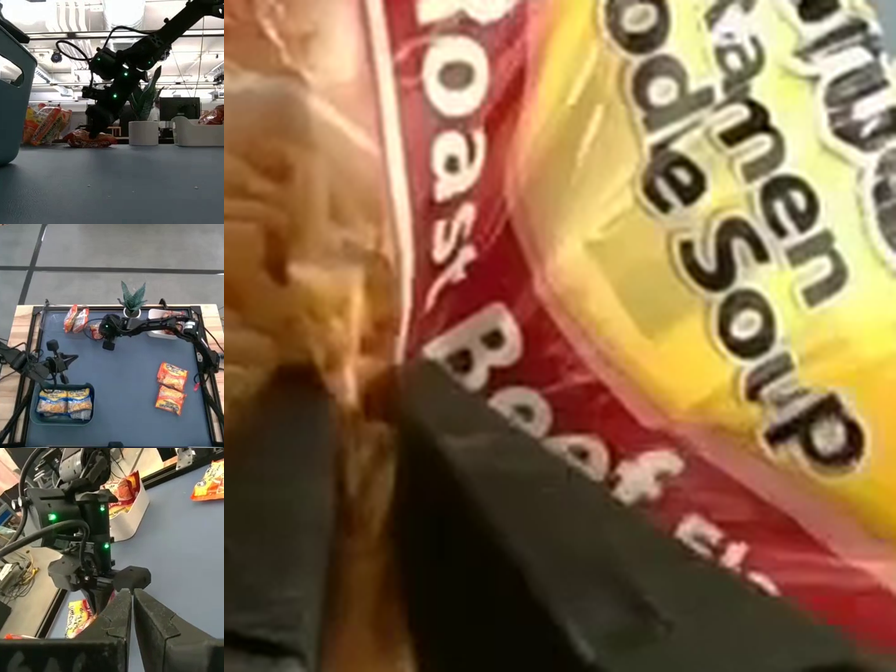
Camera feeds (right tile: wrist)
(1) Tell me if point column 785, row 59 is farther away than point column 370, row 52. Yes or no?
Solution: Yes.
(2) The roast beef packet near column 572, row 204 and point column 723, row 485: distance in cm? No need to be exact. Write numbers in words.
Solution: Three centimetres.
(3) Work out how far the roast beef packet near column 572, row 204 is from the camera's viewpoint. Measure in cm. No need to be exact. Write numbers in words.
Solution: Eleven centimetres.
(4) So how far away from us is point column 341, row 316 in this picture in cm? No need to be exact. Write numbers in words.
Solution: Nine centimetres.
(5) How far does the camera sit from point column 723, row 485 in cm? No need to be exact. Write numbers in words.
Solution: Twelve centimetres.
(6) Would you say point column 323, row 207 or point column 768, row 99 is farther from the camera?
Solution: Point column 768, row 99.
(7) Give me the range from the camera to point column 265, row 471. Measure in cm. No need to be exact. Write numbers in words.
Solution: Eight centimetres.
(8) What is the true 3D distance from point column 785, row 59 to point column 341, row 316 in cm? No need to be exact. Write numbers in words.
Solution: Five centimetres.
